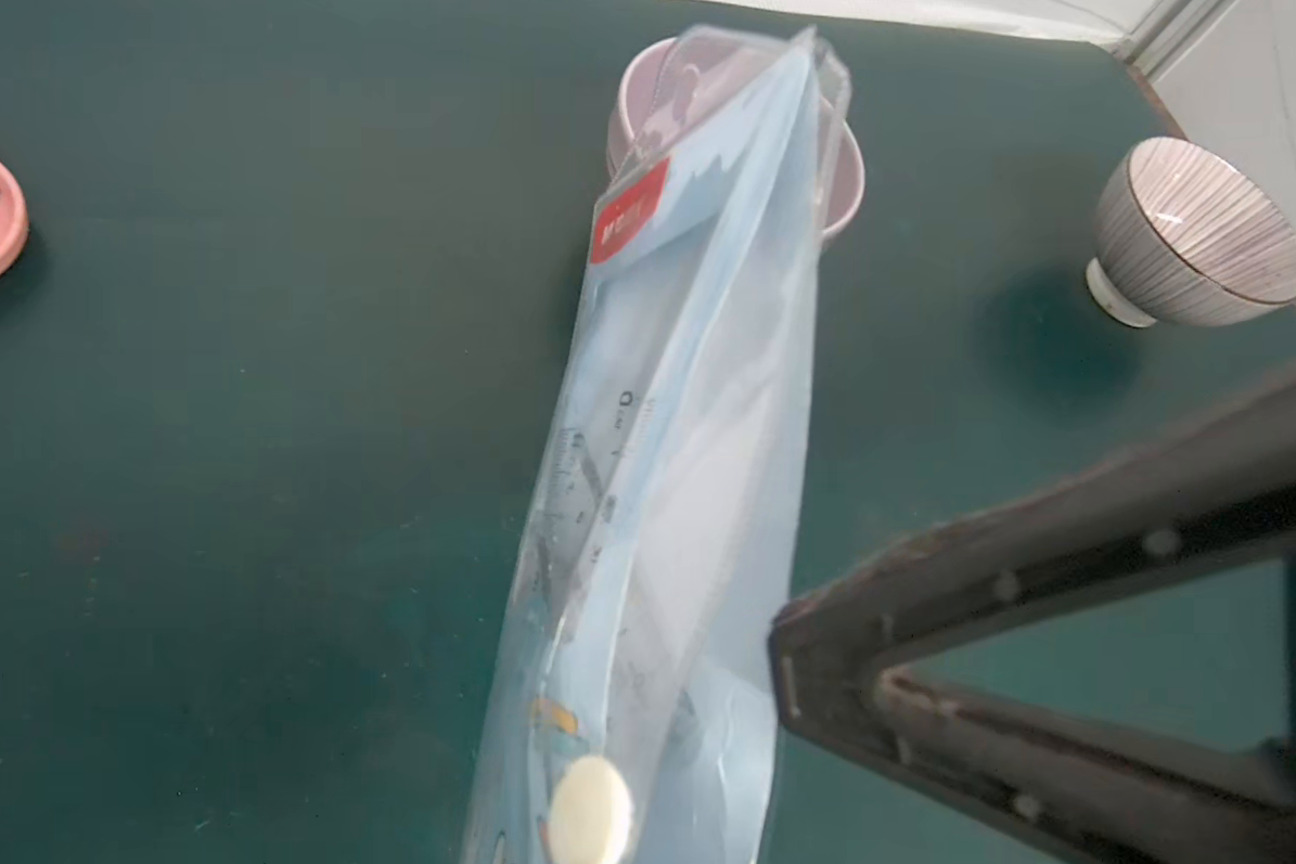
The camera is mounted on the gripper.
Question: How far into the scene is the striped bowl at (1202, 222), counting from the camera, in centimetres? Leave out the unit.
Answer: 42

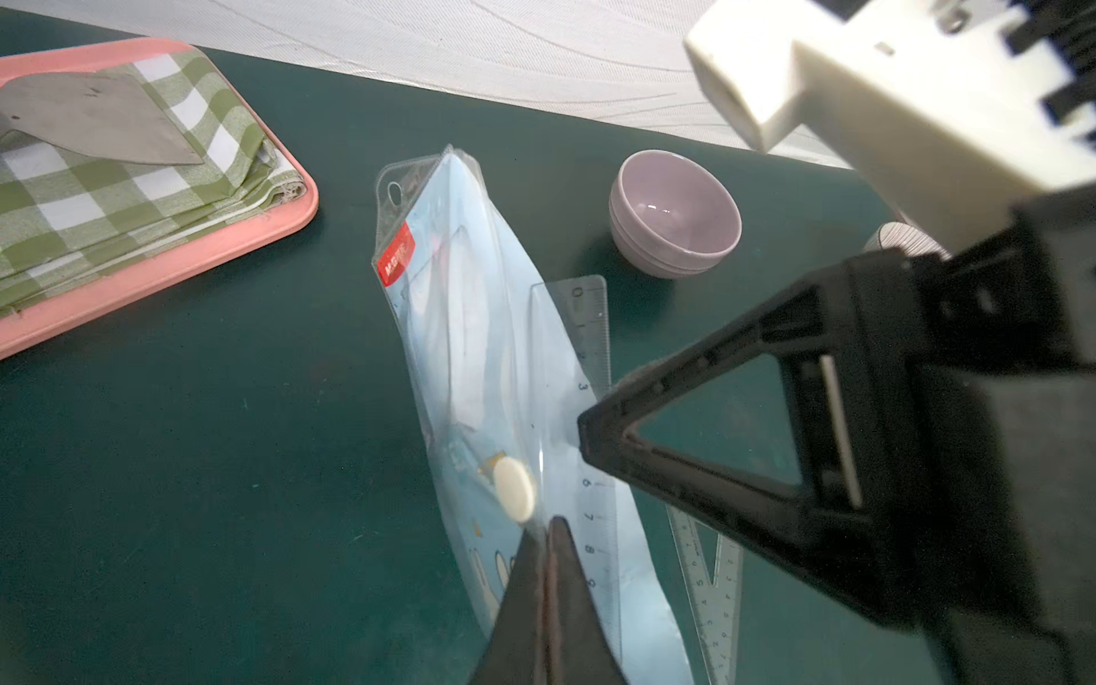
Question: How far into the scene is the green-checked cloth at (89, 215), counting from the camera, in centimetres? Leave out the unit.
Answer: 24

